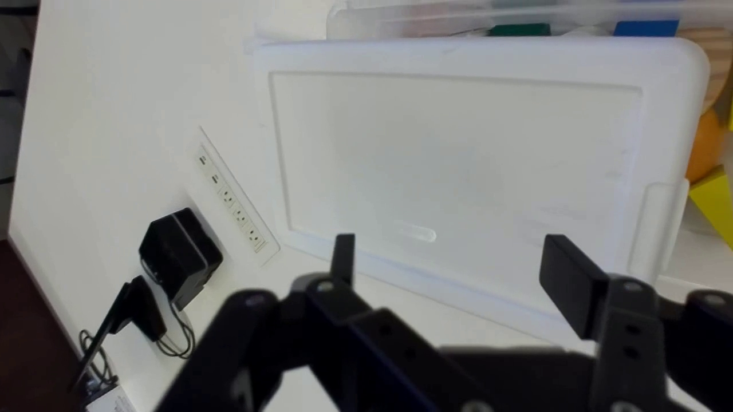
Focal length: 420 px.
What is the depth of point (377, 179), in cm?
35.4
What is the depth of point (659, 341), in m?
0.091
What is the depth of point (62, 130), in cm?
100.3
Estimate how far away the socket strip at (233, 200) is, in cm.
69.8
